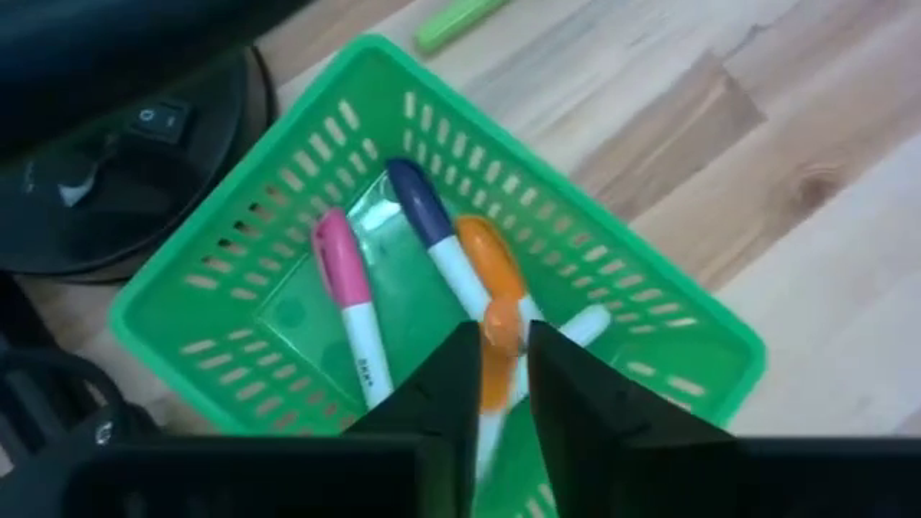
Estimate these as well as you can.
- the pink-capped white marker left or right of hand: Left.
- claw tip to the half-hidden green bin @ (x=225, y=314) distance: 10 cm.
- fingertips to the pink-capped white marker along approach axis: 6 cm.
